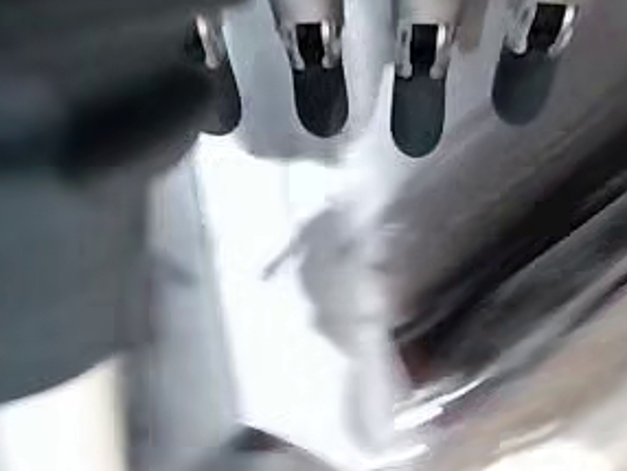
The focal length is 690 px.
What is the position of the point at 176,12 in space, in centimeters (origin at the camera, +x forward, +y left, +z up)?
(6.1, 1.2, 1.9)

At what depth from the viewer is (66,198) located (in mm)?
63

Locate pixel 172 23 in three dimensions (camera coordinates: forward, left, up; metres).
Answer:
(0.061, 0.012, 0.018)

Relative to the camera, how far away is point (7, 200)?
6.0 cm

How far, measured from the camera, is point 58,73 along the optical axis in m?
0.057

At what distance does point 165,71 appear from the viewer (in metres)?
0.064

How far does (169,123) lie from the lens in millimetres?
66

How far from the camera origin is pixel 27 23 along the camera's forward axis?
53 millimetres

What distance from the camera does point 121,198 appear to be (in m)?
0.066

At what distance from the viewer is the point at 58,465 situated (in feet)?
0.256

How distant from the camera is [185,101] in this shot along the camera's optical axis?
6.7 cm
